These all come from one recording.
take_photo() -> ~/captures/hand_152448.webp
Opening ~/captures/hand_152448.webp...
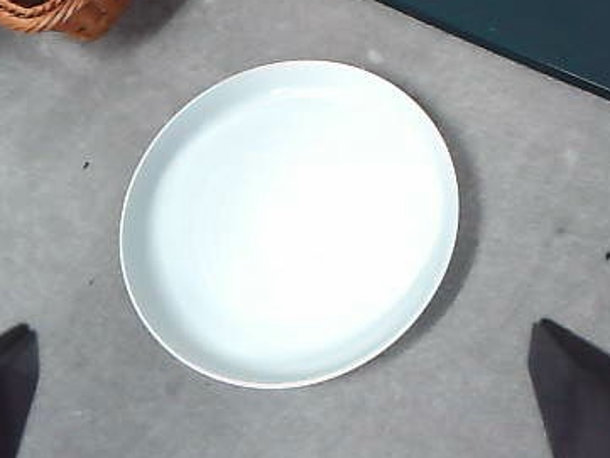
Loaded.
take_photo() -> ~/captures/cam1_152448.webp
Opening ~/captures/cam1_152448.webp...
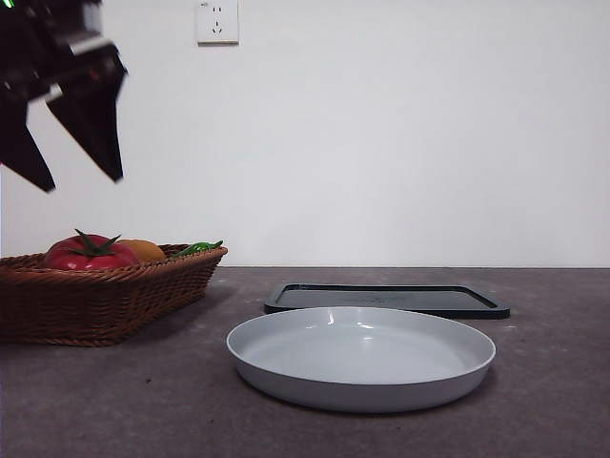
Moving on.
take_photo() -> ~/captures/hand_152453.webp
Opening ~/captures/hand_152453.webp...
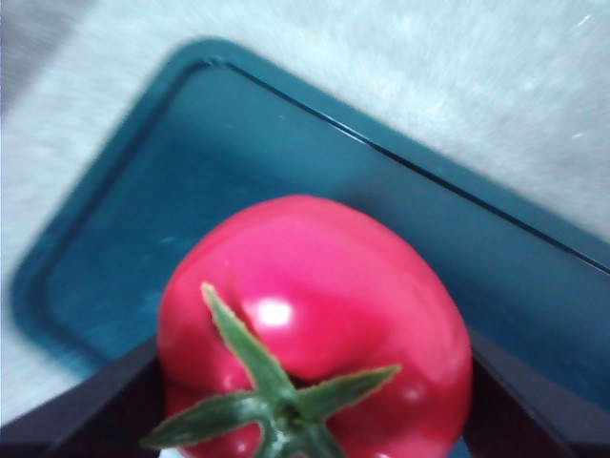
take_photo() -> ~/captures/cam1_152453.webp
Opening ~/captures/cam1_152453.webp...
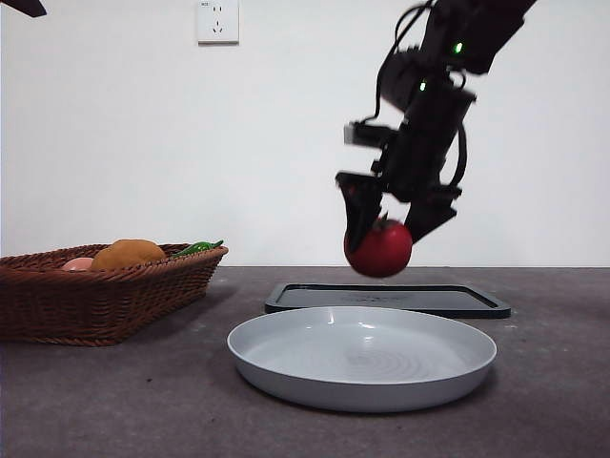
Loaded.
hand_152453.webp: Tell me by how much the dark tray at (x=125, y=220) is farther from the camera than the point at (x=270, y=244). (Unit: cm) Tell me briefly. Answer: Something like 9.6 centimetres.
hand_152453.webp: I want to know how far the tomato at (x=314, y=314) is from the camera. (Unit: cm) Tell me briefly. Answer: Estimated at 9.0 centimetres.
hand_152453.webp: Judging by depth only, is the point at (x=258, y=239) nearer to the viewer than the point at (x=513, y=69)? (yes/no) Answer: yes
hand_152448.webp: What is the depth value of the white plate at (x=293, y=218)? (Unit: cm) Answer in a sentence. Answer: It's about 41.7 centimetres away.
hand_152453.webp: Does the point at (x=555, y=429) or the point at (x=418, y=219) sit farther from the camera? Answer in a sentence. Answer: That's the point at (x=418, y=219).
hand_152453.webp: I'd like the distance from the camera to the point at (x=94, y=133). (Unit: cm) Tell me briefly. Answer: Approximately 20.5 centimetres.
